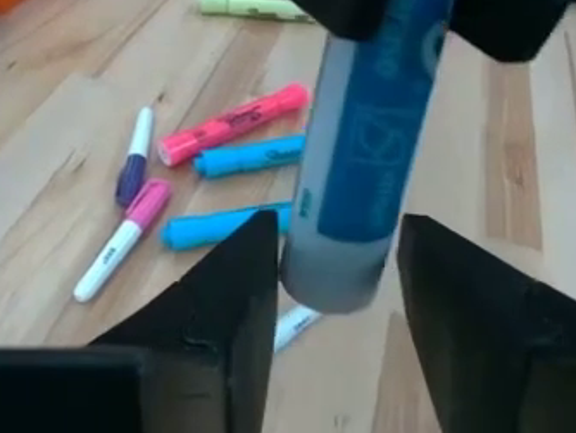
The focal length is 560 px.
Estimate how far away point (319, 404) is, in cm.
26.9
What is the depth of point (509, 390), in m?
0.07
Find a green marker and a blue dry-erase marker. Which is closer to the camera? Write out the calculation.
Green marker: at (216, 4), depth ≈ 50.0 cm
Blue dry-erase marker: at (375, 87), depth ≈ 8.1 cm
Compare the depths: 8.1 < 50.0
Closer: blue dry-erase marker
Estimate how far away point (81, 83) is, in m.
0.42
